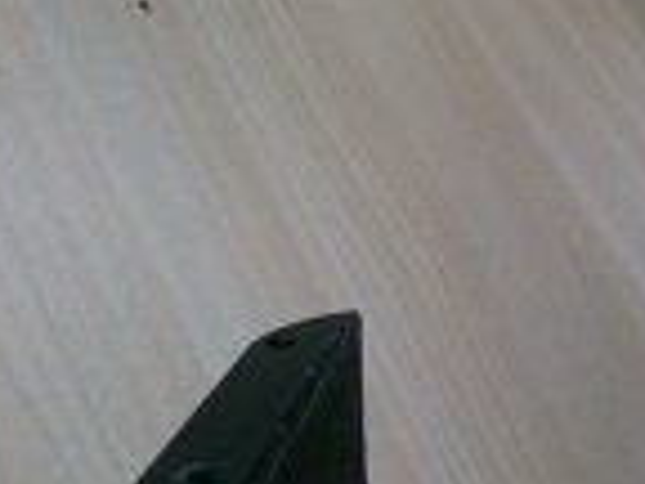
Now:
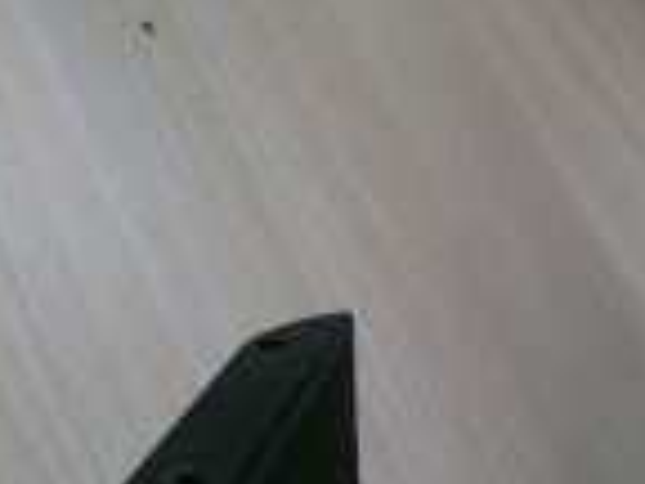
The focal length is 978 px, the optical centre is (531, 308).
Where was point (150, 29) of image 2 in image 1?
[146, 6]
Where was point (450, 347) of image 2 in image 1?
[433, 300]
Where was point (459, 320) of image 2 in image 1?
[441, 274]
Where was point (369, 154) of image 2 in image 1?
[355, 120]
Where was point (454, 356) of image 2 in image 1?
[438, 308]
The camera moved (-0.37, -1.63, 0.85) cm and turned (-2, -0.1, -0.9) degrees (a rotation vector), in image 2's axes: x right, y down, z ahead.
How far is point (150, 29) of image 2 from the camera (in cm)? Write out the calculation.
Same point in image 1: (146, 6)
Lens distortion: small
With the camera's turn undone = (146, 6) rotated by (2, 0.1, 0.9) degrees = (149, -38)
Parallax in y = -38 − 29 = -67 px
Pixels from centre = -38 − 308 = -346 px
Depth = (focal length × move down − pixels from centre × move ahead) ÷ parallax = (978 × (-1.63) − (-346) × 0.85) ÷ (-67) = (-1594.14 − (-294.1)) ÷ (-67) = -1300.04 ÷ (-67) = 19.4 cm
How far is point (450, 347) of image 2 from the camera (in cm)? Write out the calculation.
Same point in image 1: (433, 300)
Lens distortion: small
With the camera's turn undone = (433, 300) rotated by (2, 0.1, 0.9) degrees = (435, 264)
Parallax in y = 264 − 347 = -83 px
Pixels from centre = 264 − 308 = -44 px
Depth = (focal length × move down − pixels from centre × move ahead) ÷ parallax = (978 × (-1.63) − (-44) × 0.85) ÷ (-83) = (-1594.14 − (-37.4)) ÷ (-83) = -1556.74 ÷ (-83) = 18.8 cm
